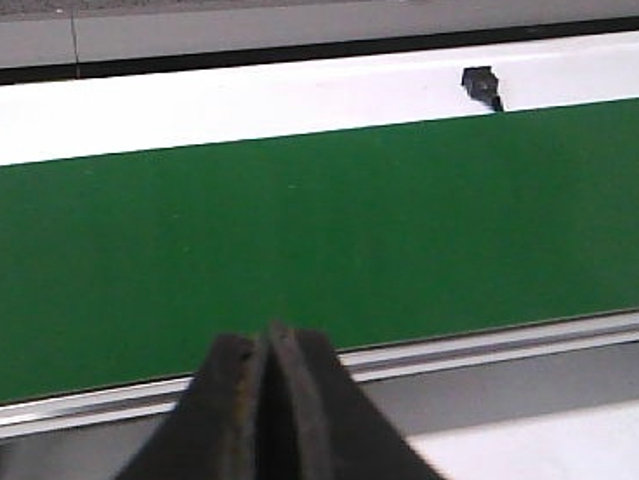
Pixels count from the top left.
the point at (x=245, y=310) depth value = 0.377 m
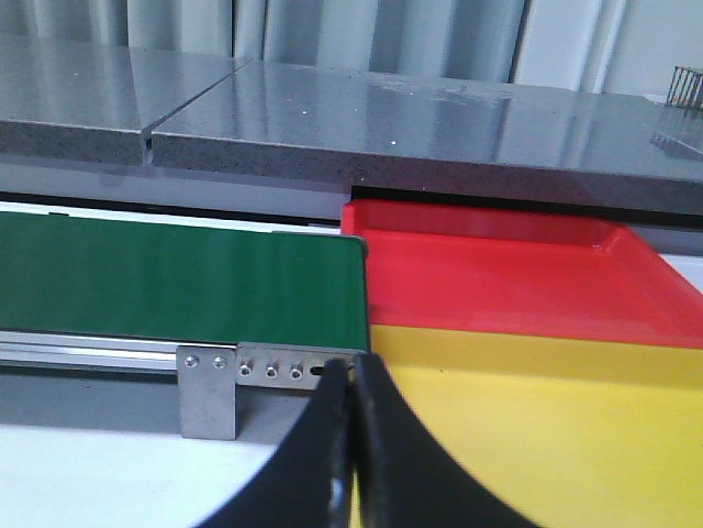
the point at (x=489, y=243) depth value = 0.617 m
